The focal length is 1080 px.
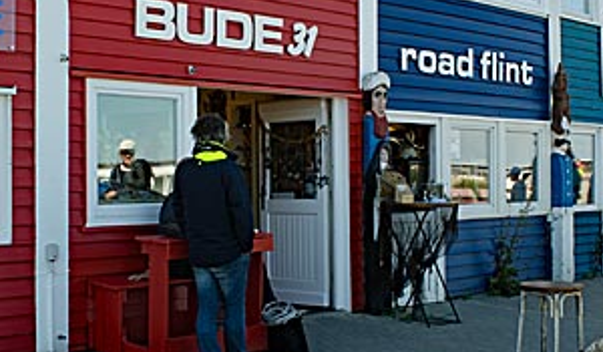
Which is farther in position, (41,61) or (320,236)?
(320,236)

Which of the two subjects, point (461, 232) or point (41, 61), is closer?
point (41, 61)

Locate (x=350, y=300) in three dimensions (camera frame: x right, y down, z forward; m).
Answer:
(0.47, 1.21, 10.74)

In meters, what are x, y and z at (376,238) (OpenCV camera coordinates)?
(0.72, 0.60, 10.59)

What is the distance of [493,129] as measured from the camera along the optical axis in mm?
12985

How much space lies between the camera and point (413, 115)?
38.0 feet

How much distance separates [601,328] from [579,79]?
5.09 metres

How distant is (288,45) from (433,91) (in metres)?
2.45

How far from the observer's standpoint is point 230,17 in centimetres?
939

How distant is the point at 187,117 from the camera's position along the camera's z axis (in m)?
9.01

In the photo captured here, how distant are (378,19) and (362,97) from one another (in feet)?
2.86

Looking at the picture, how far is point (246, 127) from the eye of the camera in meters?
11.5

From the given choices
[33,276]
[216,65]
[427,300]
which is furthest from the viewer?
[427,300]

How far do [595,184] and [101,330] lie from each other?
29.8 feet

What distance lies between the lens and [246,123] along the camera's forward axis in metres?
11.5

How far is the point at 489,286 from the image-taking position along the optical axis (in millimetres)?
12607

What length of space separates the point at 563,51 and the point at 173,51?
22.9 ft

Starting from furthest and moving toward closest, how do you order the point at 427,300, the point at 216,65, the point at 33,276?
the point at 427,300, the point at 216,65, the point at 33,276

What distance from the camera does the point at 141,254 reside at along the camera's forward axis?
859cm

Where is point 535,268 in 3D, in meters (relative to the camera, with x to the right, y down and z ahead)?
(2.86, 1.13, 13.72)

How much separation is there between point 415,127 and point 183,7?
3.81 m

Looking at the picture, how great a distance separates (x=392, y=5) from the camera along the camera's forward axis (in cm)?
1136
